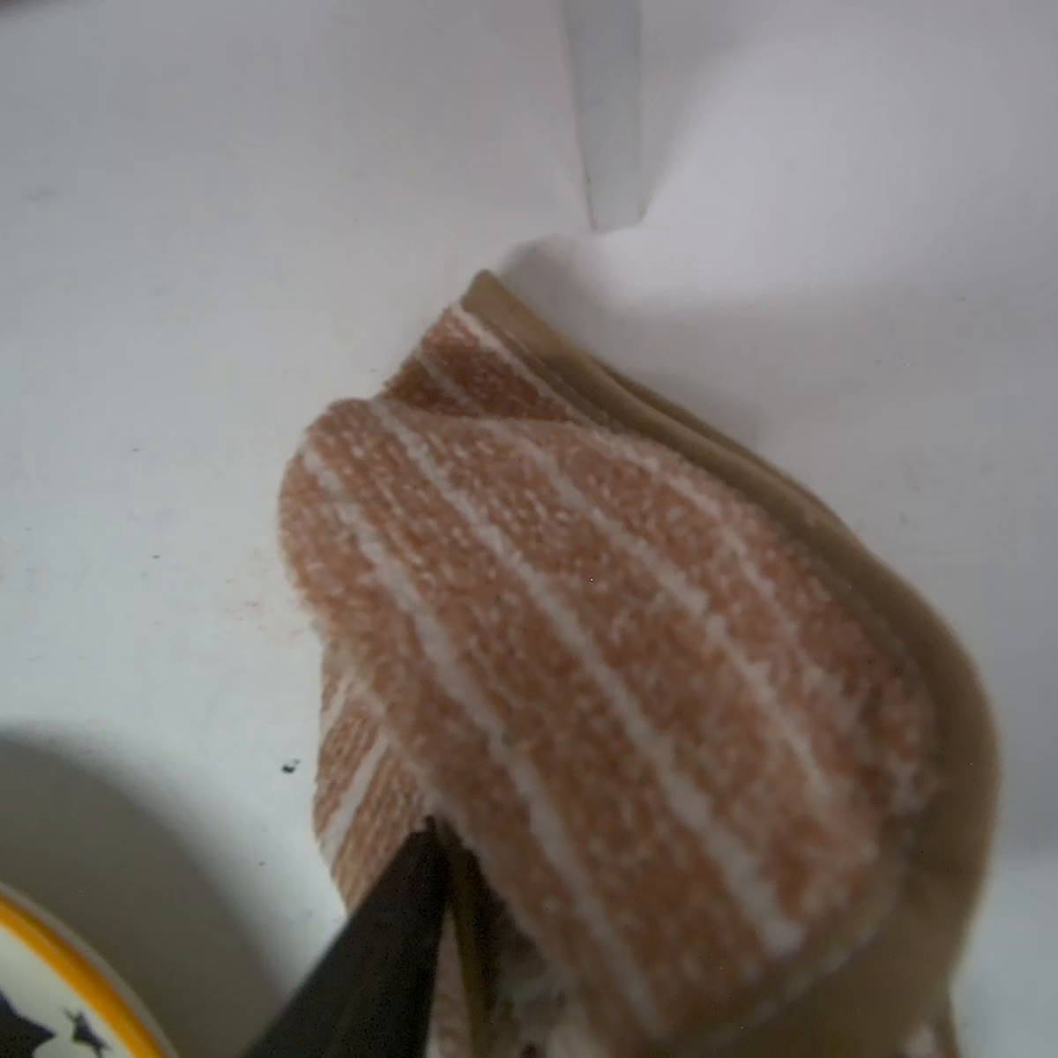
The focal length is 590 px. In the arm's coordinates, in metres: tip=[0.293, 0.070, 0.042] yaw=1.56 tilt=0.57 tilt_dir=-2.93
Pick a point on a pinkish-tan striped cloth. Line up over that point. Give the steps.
Pinkish-tan striped cloth: pixel (718, 817)
Going straight down, the gripper lands at: (586, 790)
Gap right in the picture ≈ 0.022 m
Gap up in the picture ≈ 0.014 m (as if seen from straight overhead; perspective puts the point's pixel below the landing spot)
Picture right, in the arm's axes = (cos(yaw), sin(yaw)) = (cos(1.56), sin(1.56)) = (0.011, 1.000)
Picture up, in the arm's axes = (-sin(yaw), cos(yaw)) = (-1.000, 0.011)
Move = gap right · picture right + gap up · picture up = 0.022 · (0.011, 1.000) + 0.014 · (-1.000, 0.011) = (-0.014, 0.022) m
Goal = tip + move = (0.293, 0.070) + (-0.014, 0.022) = (0.279, 0.092) m
Distance to move = √((-0.014)² + 0.022²) = 0.026 m
Lined up before the move (within 0.02 m)? 0.026 ≥ 0.02, so no
